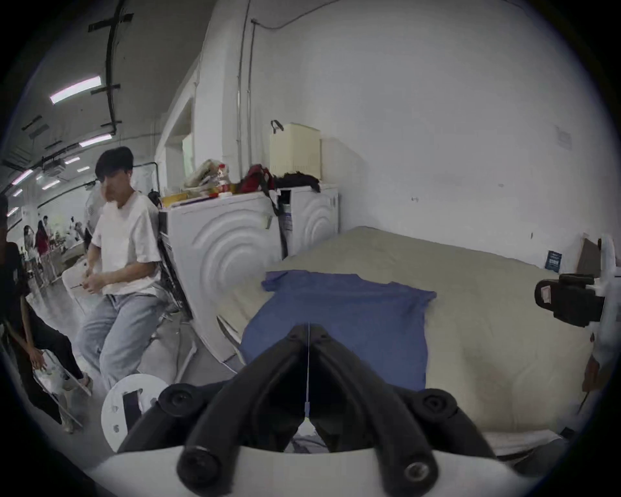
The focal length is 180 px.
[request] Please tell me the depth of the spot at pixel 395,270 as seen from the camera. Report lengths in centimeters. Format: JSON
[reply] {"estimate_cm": 73.2}
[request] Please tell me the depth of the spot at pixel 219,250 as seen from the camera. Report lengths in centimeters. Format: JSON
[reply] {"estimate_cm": 73.8}
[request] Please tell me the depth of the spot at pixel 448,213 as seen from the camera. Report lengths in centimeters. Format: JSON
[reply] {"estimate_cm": 102.7}
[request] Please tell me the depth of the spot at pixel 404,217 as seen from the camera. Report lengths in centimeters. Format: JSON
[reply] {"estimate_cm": 122.1}
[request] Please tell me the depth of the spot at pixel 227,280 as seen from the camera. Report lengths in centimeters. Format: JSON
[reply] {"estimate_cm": 78.0}
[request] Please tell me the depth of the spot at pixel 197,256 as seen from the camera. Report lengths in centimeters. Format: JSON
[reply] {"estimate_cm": 66.5}
